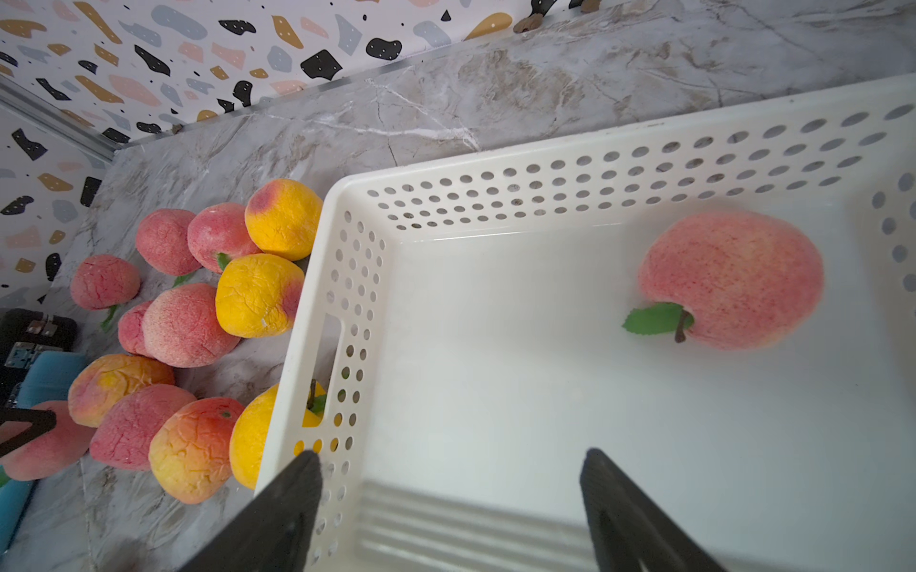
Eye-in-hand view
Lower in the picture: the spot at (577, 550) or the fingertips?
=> The spot at (577, 550).
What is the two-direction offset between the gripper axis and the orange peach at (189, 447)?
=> 7.5 inches to the left, 4.5 inches down.
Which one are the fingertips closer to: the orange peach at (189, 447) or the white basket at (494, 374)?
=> The white basket.
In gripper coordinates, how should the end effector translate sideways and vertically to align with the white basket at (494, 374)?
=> 1.2 inches to the right, 2.8 inches down.
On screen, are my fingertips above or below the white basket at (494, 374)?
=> Below.
